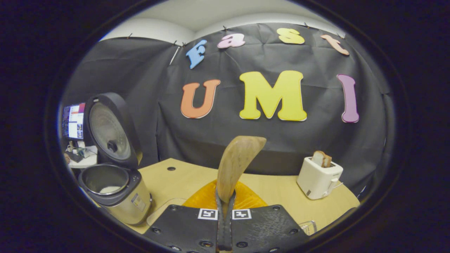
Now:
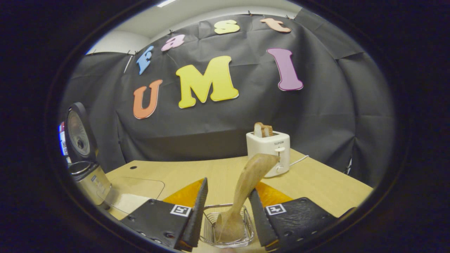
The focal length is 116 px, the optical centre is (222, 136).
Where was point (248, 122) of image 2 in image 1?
[308, 147]
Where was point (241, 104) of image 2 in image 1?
[306, 128]
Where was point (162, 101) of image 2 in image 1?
[219, 104]
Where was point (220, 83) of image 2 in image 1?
[290, 101]
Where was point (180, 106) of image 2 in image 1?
[241, 115]
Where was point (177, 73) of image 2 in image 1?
[241, 77]
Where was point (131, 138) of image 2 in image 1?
[172, 135]
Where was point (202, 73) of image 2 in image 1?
[271, 86]
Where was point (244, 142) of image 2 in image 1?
[299, 164]
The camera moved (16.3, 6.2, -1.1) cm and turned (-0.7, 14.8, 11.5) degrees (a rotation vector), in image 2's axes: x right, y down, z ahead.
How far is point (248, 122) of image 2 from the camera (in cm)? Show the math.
In image 1: (308, 147)
Lens distortion: too large to triangulate
Depth ≈ 55.7 cm
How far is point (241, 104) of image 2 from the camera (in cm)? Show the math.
In image 1: (306, 128)
Lens distortion: too large to triangulate
Depth ≈ 54.1 cm
